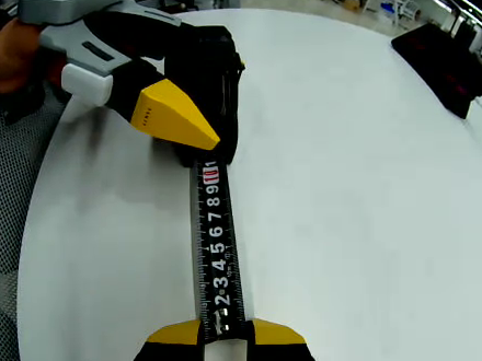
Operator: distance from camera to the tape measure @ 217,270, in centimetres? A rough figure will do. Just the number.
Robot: 12
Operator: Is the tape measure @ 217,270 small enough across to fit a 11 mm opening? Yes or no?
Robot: No.
